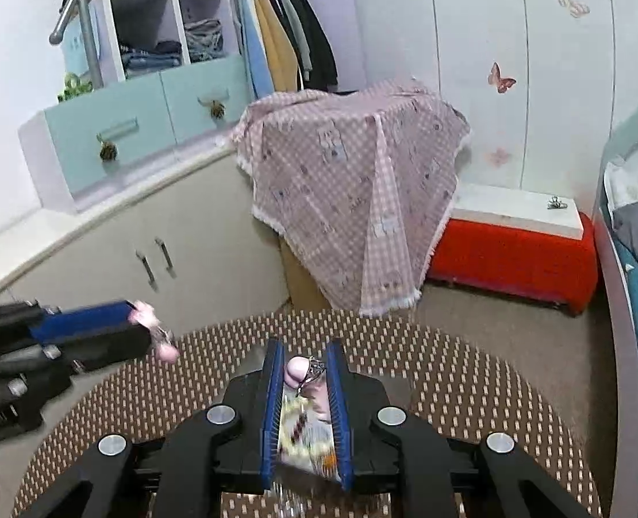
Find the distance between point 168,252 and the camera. 92.7 cm
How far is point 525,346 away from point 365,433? 137.7 cm
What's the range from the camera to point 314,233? 115.9 cm
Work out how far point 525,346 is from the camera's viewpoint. 116.9 cm
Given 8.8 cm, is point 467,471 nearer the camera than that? yes
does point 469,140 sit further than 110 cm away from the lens yes
